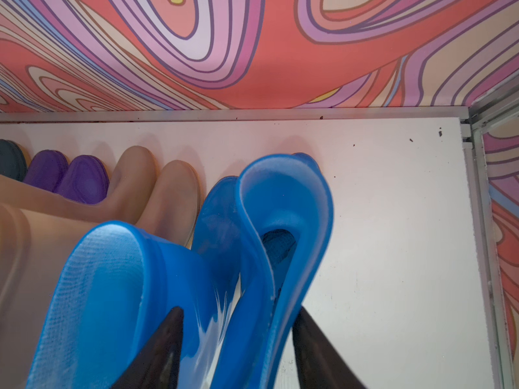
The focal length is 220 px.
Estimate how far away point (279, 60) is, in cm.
31.7
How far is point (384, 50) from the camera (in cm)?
28.4
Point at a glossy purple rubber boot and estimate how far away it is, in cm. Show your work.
Position in the image: (49, 164)
Edge pixels: (30, 163), (63, 176)
Span in the image = sqrt((63 - 30)^2 + (176 - 163)^2) = 35 px
Actual span ≈ 6.2 cm
Depth = focal length * actual span / span in the image = 220 * 6.2 / 35 = 39.0 cm
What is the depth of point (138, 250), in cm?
10.6
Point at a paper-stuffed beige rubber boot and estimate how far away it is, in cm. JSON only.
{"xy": [129, 174], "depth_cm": 36.2}
